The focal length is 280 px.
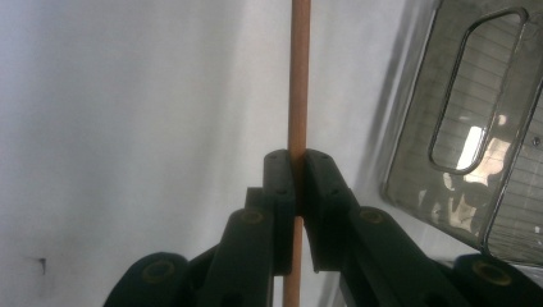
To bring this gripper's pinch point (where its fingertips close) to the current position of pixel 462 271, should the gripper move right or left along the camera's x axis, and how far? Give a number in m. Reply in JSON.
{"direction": "right", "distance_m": 0.030}

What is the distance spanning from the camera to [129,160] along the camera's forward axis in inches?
5.98

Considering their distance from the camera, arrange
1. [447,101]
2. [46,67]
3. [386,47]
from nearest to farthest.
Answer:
[46,67] < [447,101] < [386,47]

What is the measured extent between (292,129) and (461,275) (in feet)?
0.182

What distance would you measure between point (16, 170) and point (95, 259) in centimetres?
6.1

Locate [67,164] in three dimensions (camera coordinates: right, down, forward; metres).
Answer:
(-0.106, 0.005, 0.144)

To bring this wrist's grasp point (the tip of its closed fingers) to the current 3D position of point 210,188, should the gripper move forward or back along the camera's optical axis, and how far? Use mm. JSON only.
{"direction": "forward", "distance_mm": 54}

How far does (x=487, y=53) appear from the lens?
0.472ft

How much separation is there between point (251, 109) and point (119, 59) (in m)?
0.074

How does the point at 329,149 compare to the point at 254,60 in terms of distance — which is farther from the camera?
the point at 329,149

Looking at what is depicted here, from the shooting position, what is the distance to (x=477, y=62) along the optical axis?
0.485 ft

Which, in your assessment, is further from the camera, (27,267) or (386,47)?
(386,47)

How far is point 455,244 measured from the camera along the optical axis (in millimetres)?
224

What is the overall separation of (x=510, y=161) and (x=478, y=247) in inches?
1.65

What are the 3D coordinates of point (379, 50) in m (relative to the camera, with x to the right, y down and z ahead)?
(0.071, -0.068, 0.180)

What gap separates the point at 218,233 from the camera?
0.564ft

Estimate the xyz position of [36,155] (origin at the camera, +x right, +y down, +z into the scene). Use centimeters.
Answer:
(-11.9, 0.0, 14.0)

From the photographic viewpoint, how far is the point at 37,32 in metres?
0.132

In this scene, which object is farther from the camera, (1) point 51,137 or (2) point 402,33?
(2) point 402,33

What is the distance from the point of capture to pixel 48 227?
0.147m

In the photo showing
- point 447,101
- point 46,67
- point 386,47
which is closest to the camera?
point 46,67

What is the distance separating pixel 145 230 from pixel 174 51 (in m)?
0.102

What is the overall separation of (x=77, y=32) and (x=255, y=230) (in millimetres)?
141

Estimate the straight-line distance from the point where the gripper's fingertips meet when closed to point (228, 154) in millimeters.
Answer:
64

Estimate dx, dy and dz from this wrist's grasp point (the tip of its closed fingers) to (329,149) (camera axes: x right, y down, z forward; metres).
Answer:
(0.030, -0.012, 0.070)

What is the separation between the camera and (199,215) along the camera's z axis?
0.548 ft

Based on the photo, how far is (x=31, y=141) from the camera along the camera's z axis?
0.455 ft
